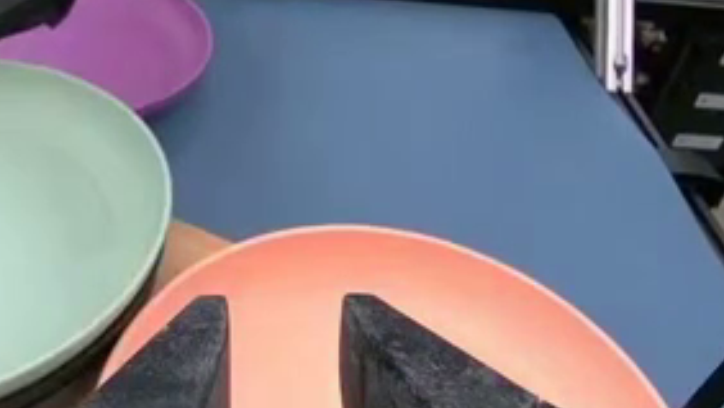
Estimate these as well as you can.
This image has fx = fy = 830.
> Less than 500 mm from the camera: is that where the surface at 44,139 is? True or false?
true
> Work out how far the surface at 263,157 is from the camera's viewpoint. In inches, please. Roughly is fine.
~19 in
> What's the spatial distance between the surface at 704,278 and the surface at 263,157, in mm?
~248 mm
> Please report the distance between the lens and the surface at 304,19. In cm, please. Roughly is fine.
~63 cm
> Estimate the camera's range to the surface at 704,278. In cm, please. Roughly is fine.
~48 cm
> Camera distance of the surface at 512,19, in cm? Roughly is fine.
~69 cm
